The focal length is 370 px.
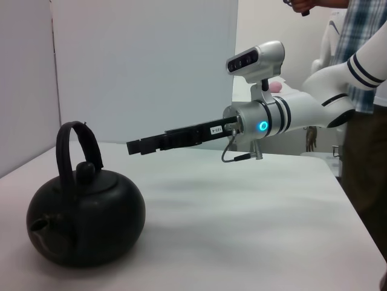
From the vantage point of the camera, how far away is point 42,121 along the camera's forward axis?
0.782 metres

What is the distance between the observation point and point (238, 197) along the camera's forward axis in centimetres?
59.4

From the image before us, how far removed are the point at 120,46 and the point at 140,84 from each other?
0.090 meters

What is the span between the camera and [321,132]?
2389mm

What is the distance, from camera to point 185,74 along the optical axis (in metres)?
0.805

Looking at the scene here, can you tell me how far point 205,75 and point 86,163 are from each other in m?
0.447

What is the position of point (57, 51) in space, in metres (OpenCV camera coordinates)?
(-0.288, -0.209, 0.811)

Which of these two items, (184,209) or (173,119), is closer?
(184,209)

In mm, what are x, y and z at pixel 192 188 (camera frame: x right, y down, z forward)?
(5, 70, 625)

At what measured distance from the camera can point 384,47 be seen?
0.468 m

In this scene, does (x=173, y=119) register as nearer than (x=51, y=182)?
No

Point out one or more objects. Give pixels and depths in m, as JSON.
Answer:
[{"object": "handle", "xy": [65, 156], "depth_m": 0.375}]

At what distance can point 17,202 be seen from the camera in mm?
566

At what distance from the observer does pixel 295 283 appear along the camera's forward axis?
39.6 centimetres

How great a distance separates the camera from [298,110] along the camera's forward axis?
0.506 meters

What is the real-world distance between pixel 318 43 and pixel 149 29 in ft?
6.291

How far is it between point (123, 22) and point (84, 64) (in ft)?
0.420

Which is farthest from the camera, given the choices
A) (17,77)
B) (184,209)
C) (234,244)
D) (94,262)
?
(17,77)
